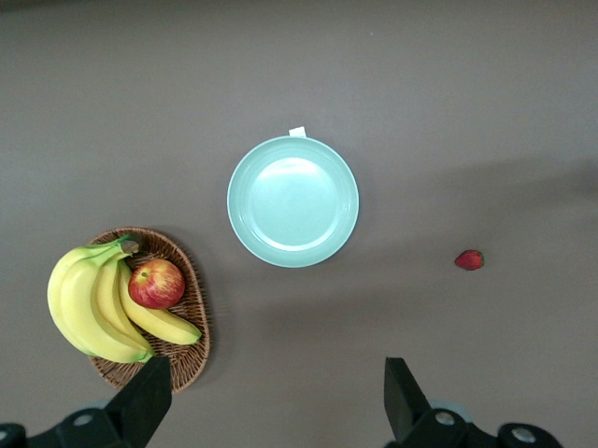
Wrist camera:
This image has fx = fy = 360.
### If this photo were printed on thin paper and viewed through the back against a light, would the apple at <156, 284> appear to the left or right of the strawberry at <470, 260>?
Right

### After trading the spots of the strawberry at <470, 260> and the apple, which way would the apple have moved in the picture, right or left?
Right

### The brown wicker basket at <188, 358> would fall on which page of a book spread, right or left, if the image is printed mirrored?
Right

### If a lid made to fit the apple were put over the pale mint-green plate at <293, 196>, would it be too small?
Yes

